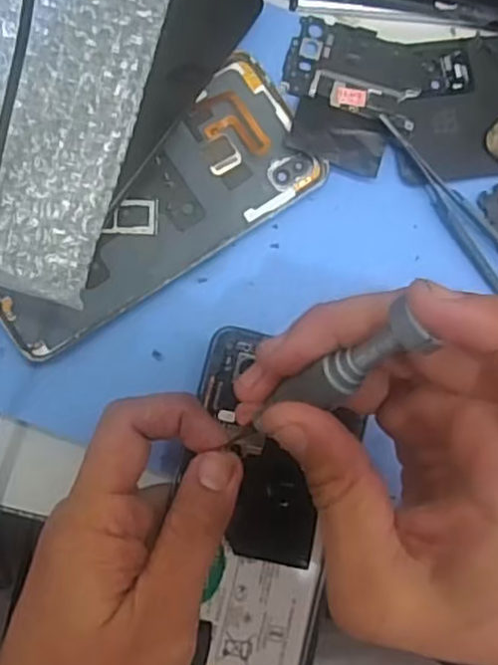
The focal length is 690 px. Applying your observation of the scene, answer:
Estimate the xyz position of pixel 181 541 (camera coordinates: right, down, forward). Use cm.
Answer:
(-2.4, 7.5, 25.5)

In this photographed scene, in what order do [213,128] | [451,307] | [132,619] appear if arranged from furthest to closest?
[213,128] > [132,619] > [451,307]

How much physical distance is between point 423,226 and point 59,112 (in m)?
0.17

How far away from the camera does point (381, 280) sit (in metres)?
0.32

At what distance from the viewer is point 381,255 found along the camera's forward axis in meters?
0.32

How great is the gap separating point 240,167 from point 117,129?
0.06 meters

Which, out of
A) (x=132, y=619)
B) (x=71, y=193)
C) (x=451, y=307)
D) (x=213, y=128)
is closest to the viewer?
(x=451, y=307)

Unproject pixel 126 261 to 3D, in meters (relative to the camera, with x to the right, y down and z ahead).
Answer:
(-0.054, -0.032, 0.306)

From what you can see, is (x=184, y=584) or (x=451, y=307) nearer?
(x=451, y=307)

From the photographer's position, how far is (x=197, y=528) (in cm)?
25.8

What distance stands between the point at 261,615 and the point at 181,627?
0.05 metres

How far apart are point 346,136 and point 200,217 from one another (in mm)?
77

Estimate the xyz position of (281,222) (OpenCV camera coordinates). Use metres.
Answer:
(0.015, -0.051, 0.316)

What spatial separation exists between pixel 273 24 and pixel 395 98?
69 mm

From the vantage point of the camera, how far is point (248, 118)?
0.31 m

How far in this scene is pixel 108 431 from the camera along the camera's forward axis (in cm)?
25.7

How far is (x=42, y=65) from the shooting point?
27.5cm

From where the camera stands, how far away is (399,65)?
32.7 centimetres

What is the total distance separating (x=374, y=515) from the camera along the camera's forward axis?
21.8 cm

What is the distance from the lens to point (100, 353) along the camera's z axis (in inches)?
11.85

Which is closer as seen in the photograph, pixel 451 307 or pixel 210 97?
pixel 451 307

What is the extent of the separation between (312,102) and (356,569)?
8.22 inches

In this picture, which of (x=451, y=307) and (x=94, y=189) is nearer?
(x=451, y=307)
